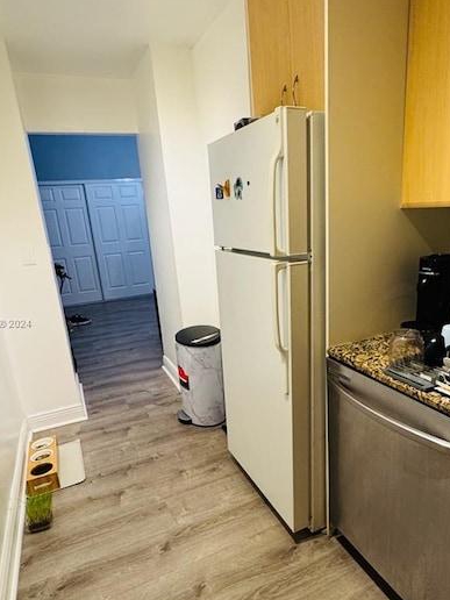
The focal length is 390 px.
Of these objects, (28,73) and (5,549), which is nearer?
(5,549)

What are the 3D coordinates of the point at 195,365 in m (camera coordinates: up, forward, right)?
(-0.46, 2.66, -0.18)

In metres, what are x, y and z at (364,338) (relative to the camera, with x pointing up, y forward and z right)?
(-0.17, 1.57, 0.59)

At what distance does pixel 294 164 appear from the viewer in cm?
136

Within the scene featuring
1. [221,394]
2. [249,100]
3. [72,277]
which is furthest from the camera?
[72,277]

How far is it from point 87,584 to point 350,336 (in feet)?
5.00

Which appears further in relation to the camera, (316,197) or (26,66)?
(26,66)

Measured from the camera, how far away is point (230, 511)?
1.93 m

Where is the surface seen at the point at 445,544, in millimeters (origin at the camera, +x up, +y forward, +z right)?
(-743, 1085, 673)

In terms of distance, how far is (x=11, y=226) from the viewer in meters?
2.77

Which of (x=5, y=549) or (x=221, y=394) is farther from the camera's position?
(x=221, y=394)

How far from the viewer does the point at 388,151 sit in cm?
147

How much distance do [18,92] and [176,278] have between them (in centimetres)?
173

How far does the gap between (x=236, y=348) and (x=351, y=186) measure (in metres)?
0.94

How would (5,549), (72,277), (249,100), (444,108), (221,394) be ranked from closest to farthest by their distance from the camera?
(444,108), (5,549), (249,100), (221,394), (72,277)

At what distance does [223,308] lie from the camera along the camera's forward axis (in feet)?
6.65

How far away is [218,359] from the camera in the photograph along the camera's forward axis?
2675mm

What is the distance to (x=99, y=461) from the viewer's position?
8.10ft

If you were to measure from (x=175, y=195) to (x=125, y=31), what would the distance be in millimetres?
992

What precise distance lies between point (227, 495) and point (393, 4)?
226 cm

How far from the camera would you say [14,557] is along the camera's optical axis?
1.75 metres

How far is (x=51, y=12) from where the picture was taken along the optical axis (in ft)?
7.32

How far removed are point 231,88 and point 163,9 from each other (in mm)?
532
